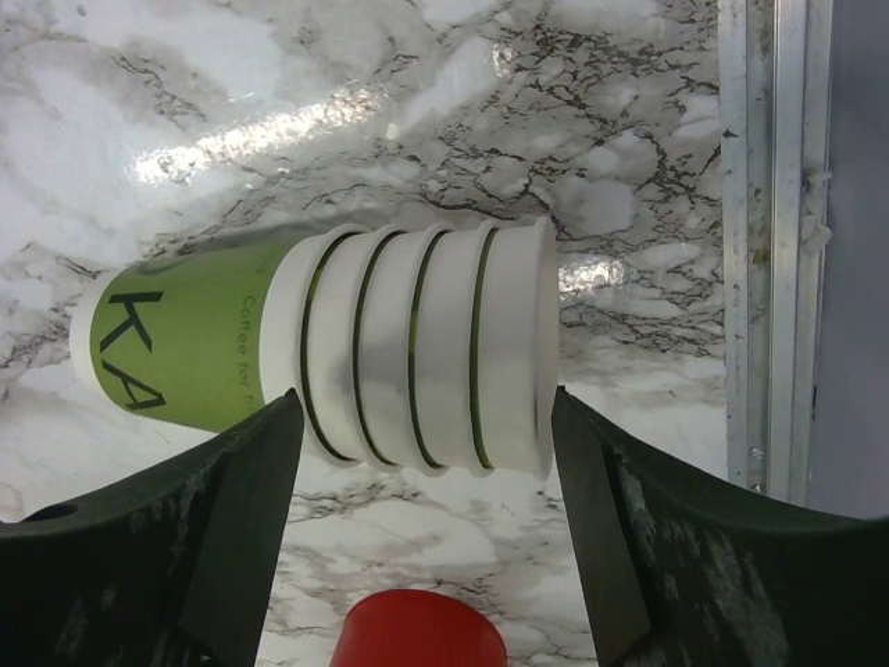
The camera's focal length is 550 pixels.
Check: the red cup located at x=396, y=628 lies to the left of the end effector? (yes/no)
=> yes
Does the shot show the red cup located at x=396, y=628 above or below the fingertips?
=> below
